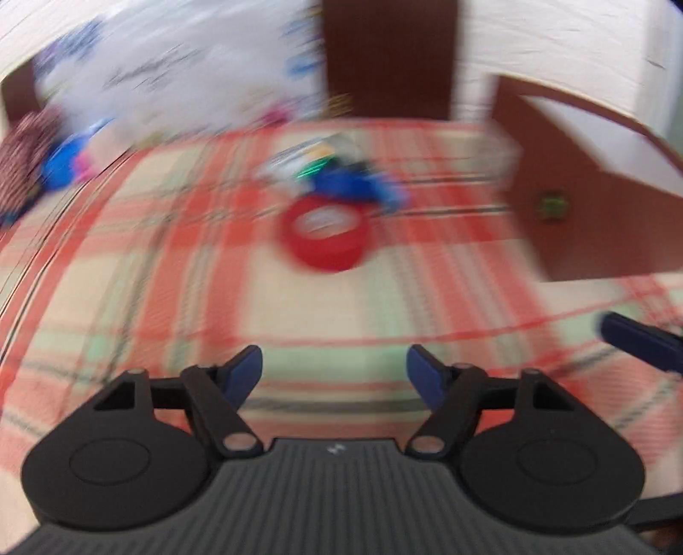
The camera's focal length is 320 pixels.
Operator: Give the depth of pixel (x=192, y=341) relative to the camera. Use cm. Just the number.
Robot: 17.9
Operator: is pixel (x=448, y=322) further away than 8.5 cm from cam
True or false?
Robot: True
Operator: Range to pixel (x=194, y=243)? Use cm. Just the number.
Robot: 23.8
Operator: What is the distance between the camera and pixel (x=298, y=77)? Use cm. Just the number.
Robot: 37.3
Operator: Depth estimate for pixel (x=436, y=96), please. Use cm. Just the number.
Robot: 39.4
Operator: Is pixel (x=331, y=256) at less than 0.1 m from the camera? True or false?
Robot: False
